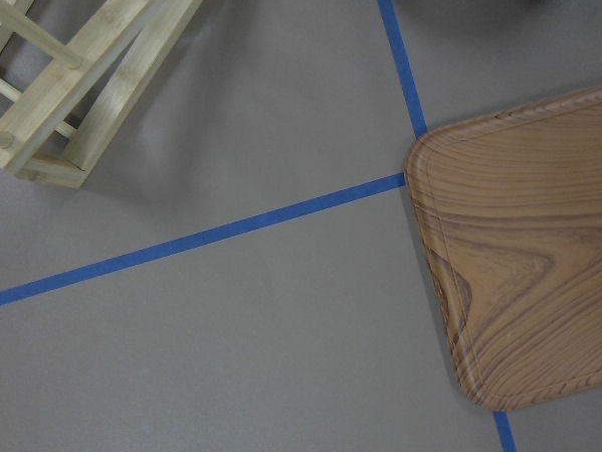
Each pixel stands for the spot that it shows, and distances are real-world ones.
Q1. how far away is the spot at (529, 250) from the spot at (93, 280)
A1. approx 0.323 m

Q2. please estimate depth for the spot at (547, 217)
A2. Its depth is about 0.339 m.

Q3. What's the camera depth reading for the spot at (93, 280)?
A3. Its depth is about 0.351 m.

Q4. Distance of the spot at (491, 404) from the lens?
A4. The depth is 0.343 m.

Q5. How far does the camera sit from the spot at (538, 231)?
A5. Somewhere near 0.340 m.

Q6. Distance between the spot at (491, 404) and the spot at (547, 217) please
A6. Around 0.143 m, point to point.

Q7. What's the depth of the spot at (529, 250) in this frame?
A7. 0.340 m, roughly.

